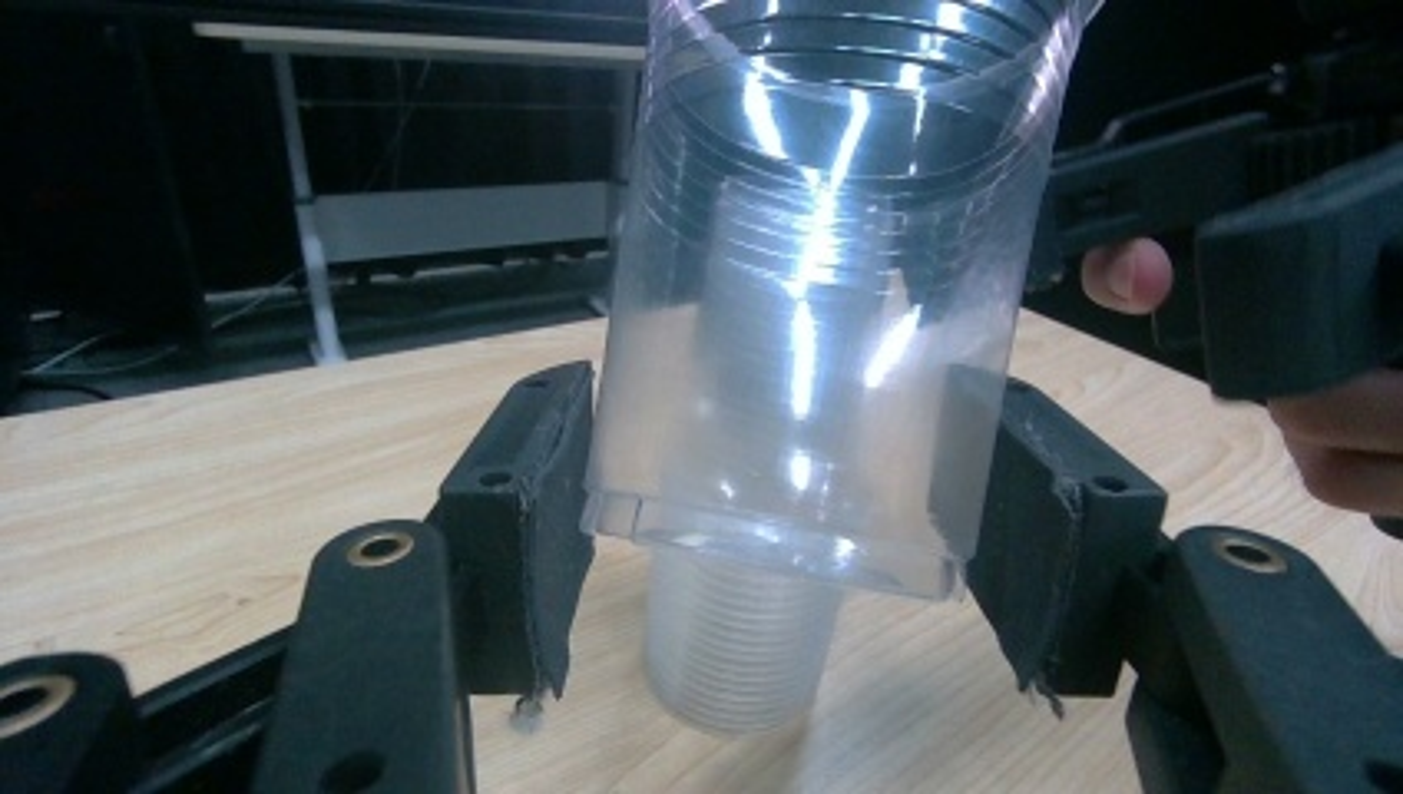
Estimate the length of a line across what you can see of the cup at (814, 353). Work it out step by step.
True size ≈ 4.3 cm
Edge pixels: (614, 327), (1004, 378)
Apparent size = sqrt((1004 - 614)^2 + (378 - 327)^2) = 393 px
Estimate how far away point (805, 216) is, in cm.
7.1
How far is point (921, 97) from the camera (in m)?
0.070
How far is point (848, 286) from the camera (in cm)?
7.0
